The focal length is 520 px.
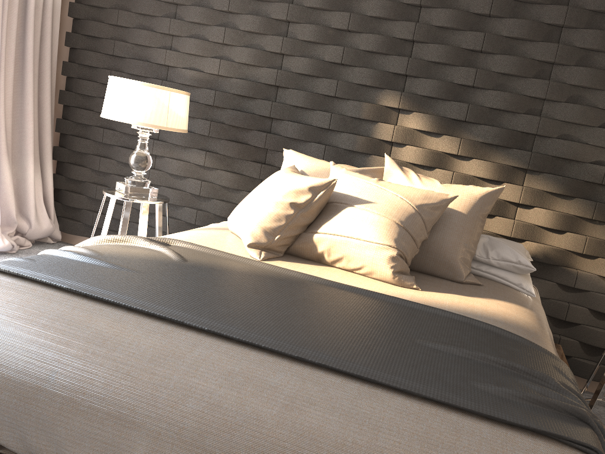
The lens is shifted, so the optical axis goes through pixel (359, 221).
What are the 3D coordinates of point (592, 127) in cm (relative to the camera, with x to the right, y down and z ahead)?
(128, -52, 286)

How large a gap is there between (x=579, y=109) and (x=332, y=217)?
1.58m

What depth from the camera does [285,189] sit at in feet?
7.19

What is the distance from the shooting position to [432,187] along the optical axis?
250 cm

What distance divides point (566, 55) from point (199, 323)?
2440 millimetres

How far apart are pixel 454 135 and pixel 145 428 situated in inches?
93.7

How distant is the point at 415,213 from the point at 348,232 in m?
0.31

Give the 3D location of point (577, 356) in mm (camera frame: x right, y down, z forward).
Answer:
(1256, 775, 2999)

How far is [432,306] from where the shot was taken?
193 centimetres

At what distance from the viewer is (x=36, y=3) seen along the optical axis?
134 inches

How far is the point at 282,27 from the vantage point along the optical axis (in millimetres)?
3245

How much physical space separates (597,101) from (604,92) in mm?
60

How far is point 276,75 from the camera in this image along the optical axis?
3.25 metres

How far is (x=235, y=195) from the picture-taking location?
3432mm

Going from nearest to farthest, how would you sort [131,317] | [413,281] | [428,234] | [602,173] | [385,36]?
[131,317]
[413,281]
[428,234]
[602,173]
[385,36]

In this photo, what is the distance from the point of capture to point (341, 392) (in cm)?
121

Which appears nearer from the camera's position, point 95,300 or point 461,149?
point 95,300

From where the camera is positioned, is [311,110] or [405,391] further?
[311,110]

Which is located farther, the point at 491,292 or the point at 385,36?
the point at 385,36

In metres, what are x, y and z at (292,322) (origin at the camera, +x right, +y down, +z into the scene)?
(-0.19, 0.28, 1.46)

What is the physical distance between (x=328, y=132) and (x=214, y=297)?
190 cm

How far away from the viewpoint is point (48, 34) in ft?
11.5

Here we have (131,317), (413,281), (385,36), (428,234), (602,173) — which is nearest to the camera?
(131,317)
